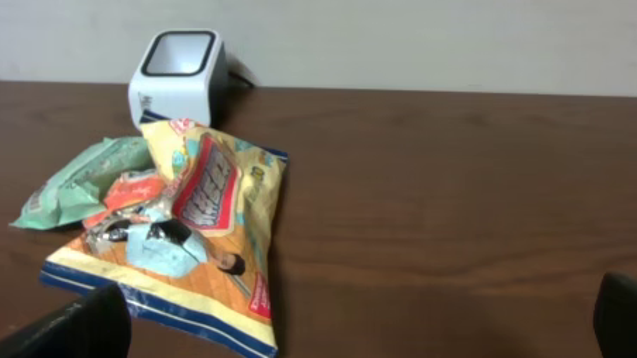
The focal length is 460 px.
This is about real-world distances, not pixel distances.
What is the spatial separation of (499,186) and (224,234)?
0.250 m

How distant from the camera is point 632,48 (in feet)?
1.710

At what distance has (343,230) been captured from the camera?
36.9 cm

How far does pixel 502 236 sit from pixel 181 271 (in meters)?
0.236

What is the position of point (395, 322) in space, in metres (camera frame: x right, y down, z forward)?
(0.050, 0.091, 0.292)

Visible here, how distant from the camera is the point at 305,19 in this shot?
57.0 centimetres

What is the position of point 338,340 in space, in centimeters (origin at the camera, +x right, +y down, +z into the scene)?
(1.3, 9.9, 28.5)

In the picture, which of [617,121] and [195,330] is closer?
[195,330]

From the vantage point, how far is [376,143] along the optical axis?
479mm

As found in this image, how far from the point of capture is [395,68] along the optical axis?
58.5cm

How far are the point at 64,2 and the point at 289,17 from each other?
299 millimetres

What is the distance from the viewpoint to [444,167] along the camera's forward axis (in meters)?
0.435

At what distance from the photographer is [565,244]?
0.335m

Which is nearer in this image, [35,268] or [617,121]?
[35,268]

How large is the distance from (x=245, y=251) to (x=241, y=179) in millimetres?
78

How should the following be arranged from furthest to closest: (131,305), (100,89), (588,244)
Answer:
(100,89) → (588,244) → (131,305)

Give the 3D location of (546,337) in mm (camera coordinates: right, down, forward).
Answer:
(139, 97, 272)

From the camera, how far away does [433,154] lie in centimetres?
45.6

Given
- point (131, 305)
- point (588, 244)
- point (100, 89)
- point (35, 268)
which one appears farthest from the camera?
point (100, 89)

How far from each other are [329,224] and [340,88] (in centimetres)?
28.4

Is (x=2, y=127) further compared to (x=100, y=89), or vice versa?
(x=100, y=89)

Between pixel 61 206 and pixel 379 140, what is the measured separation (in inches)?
11.59

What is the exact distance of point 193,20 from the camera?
23.39 inches
